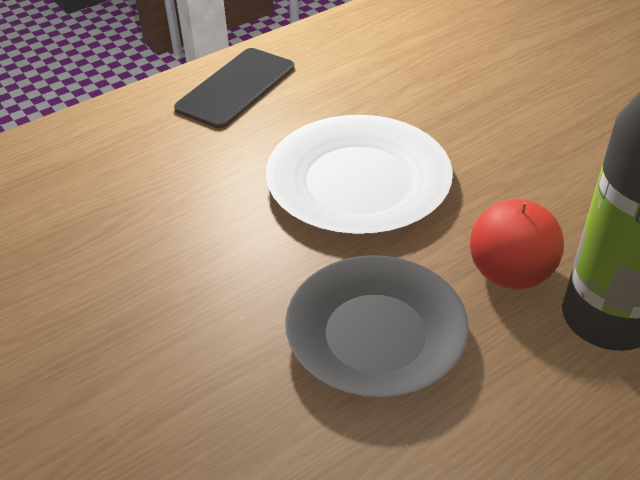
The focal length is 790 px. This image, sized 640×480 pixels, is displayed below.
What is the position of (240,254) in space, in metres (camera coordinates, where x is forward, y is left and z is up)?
(0.714, 0.072, -0.013)

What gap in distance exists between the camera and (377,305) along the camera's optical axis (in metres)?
0.66

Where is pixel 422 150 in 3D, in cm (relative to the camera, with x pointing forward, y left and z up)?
(79.7, -10.3, 9.0)

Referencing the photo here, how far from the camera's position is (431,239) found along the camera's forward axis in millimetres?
722

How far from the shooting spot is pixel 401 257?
70.7 centimetres

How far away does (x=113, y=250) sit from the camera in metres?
0.72

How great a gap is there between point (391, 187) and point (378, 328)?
0.18 m

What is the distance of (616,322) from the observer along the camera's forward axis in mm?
605

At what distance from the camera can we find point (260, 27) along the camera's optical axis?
260.0 cm

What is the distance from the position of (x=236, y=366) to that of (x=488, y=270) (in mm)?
219

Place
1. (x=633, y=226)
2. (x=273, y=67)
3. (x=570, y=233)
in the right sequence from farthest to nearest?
1. (x=273, y=67)
2. (x=570, y=233)
3. (x=633, y=226)

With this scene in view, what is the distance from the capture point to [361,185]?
30.43 inches

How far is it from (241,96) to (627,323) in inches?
18.91

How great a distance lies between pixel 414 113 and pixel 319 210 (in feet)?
0.65

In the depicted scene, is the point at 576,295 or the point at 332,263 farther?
the point at 332,263

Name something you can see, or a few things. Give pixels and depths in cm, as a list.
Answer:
- phone (234, 87): 89.4 cm

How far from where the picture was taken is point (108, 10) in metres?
2.71
